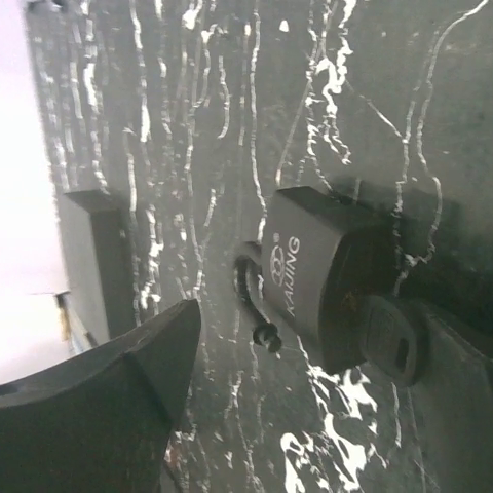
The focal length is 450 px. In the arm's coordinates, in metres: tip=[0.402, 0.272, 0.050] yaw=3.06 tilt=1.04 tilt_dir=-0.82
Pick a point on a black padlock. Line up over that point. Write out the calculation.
Black padlock: at (323, 259)
Spot straight below the gripper: (304, 307)
Gap right in the picture ≈ 0.008 m
Gap up in the picture ≈ 0.019 m
Picture right, in the arm's axes = (cos(yaw), sin(yaw)) = (cos(3.06), sin(3.06)) = (-0.997, 0.082)
Picture up, in the arm's axes = (-sin(yaw), cos(yaw)) = (-0.082, -0.997)
Move = gap right * picture right + gap up * picture up = 0.008 * (-0.997, 0.082) + 0.019 * (-0.082, -0.997) = (-0.010, -0.018) m
Target = tip + move = (0.402, 0.272) + (-0.010, -0.018) = (0.392, 0.254) m
Distance to move = sqrt((-0.010)^2 + (-0.018)^2) = 0.021 m
Lined up before the move (within 0.02 m)? 0.021 >= 0.02, so no
